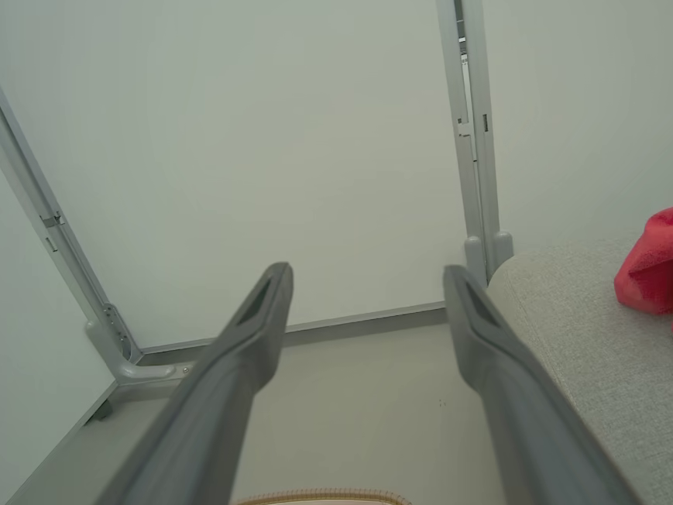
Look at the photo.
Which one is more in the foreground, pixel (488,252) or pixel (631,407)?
pixel (631,407)
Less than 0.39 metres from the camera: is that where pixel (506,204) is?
No.
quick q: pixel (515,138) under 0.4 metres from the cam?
No.
